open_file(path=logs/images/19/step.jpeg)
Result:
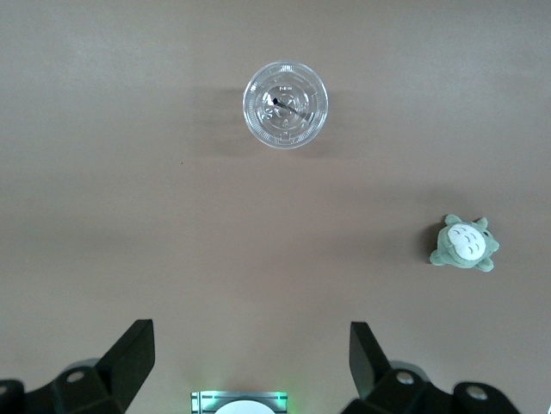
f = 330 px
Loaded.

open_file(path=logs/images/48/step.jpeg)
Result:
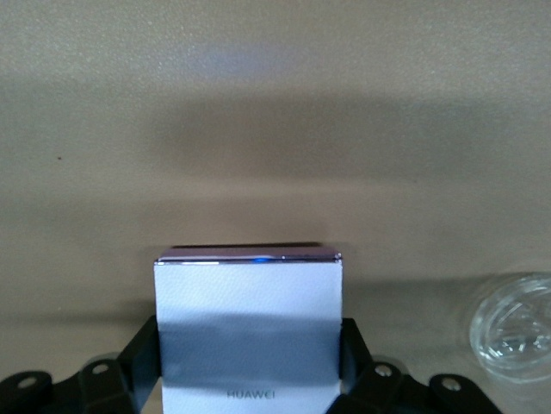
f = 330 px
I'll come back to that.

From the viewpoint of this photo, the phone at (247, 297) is 0.127 meters away.
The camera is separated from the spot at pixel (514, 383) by 0.181 meters.
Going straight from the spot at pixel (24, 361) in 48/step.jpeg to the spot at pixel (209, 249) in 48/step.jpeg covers 0.109 meters.
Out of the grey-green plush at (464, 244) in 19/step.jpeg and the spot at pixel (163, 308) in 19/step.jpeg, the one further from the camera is the spot at pixel (163, 308) in 19/step.jpeg.
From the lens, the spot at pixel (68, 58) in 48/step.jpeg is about 0.117 meters away.
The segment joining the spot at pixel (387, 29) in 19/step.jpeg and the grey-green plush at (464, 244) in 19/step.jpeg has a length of 0.356 meters.
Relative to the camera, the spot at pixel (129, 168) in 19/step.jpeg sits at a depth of 0.540 meters.
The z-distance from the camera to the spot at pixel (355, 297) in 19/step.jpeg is 0.625 meters.
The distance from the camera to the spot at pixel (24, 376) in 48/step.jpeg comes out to 0.103 meters.
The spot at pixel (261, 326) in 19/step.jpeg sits 0.637 meters from the camera.
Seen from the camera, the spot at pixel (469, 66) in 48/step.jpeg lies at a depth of 0.126 meters.
